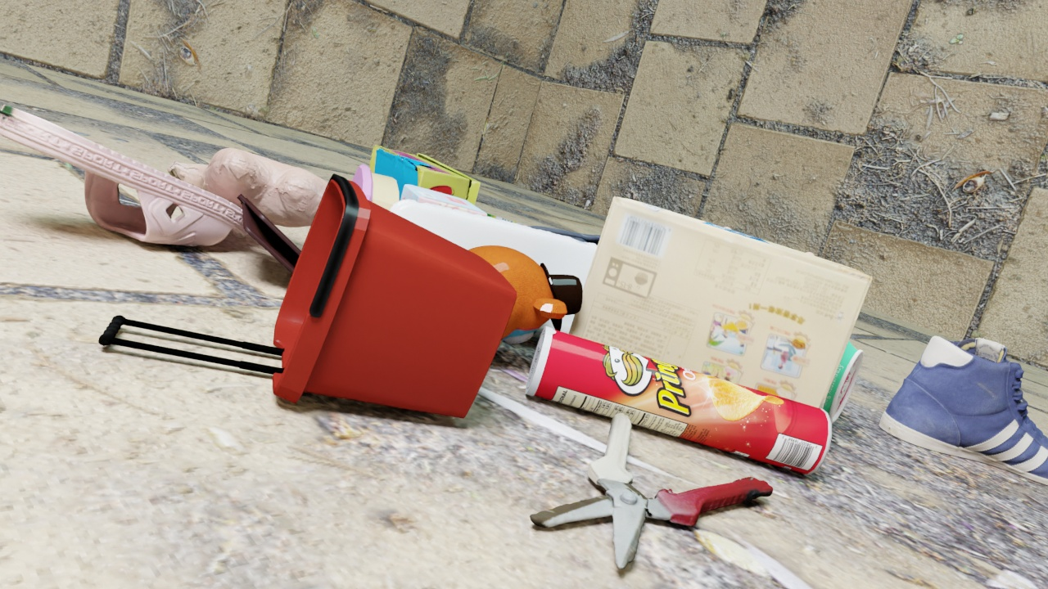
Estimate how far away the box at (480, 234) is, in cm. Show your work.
Opposite edges: (390, 206), (591, 262)
Actual size across the view: about 19.4 cm
Apparent size = sqrt((591 - 390)^2 + (262 - 206)^2) = 209 px
Focal length: about 750 px
Depth = focal length * actual size / apparent size = 750 * 19.4 / 209 = 69.6 cm
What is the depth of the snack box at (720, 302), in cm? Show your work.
Opposite edges: (592, 264), (848, 342)
Actual size across the view: about 22.0 cm
Apparent size = sqrt((848 - 592)^2 + (342 - 264)^2) = 268 px
Depth = focal length * actual size / apparent size = 750 * 22.0 / 268 = 61.6 cm
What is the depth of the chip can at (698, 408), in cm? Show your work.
Opposite edges: (532, 358), (829, 449)
Actual size across the view: about 22.7 cm
Apparent size = sqrt((829 - 532)^2 + (449 - 358)^2) = 311 px
Depth = focal length * actual size / apparent size = 750 * 22.7 / 311 = 54.7 cm
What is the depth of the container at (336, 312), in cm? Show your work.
Opposite edges: (116, 317), (448, 414)
Actual size across the view: about 20.7 cm
Apparent size = sqrt((448 - 116)^2 + (414 - 317)^2) = 346 px
Depth = focal length * actual size / apparent size = 750 * 20.7 / 346 = 44.9 cm
